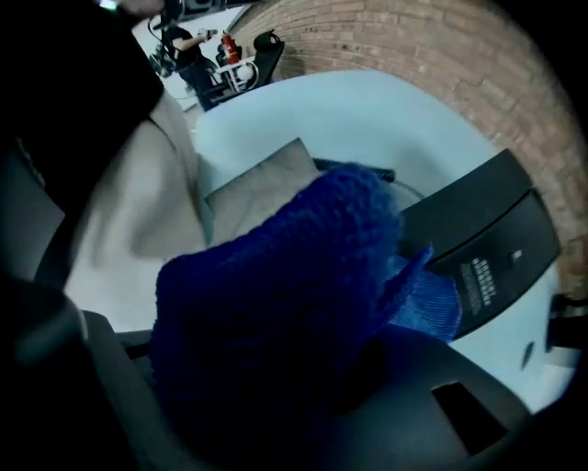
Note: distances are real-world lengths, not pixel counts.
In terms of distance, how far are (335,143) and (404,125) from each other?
0.14 meters

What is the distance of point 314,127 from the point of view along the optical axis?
0.652 ft

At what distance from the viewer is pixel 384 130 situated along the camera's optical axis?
171 millimetres

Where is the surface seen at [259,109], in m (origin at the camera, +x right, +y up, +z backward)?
(-0.075, 0.268, -0.238)

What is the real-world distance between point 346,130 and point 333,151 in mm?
55

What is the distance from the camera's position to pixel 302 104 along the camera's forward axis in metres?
0.21

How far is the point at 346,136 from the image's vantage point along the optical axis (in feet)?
0.60

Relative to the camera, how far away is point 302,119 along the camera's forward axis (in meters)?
0.21

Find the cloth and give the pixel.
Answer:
[275,303]

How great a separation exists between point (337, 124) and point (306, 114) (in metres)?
0.07

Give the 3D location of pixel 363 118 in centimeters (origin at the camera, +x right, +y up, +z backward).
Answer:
(11.8, 19.6, -18.1)

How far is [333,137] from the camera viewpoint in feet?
0.61

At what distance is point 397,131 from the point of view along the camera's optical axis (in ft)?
0.54

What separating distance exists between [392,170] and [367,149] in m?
0.05

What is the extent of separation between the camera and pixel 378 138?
0.17 meters

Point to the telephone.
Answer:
(487,247)
